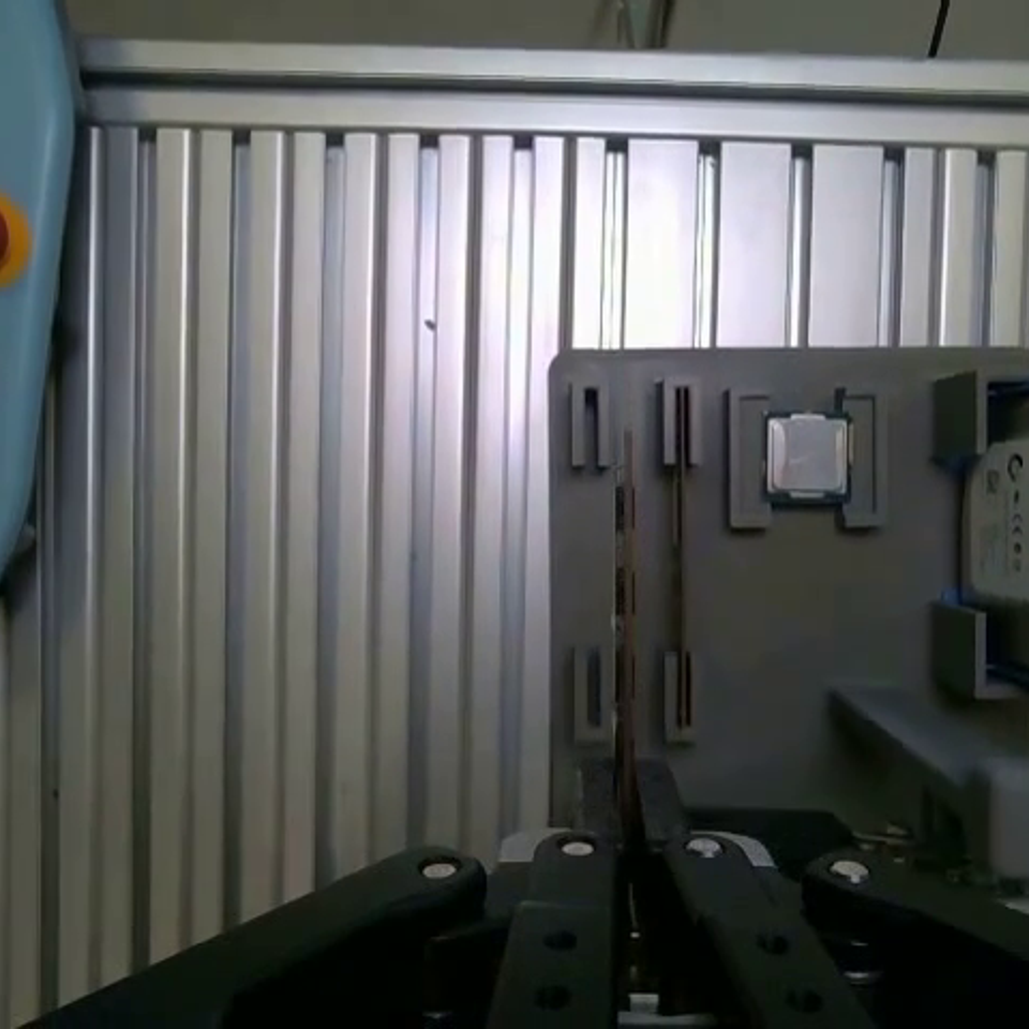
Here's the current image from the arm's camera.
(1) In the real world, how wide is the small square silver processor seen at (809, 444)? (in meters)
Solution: 0.033 m.
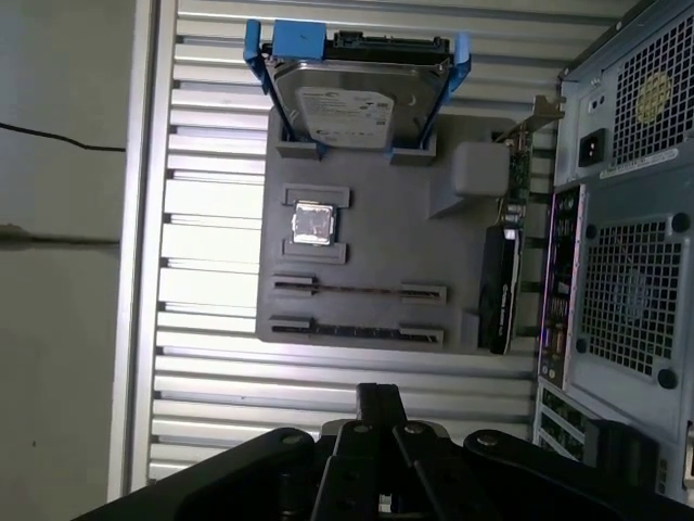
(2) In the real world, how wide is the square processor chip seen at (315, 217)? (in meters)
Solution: 0.036 m.
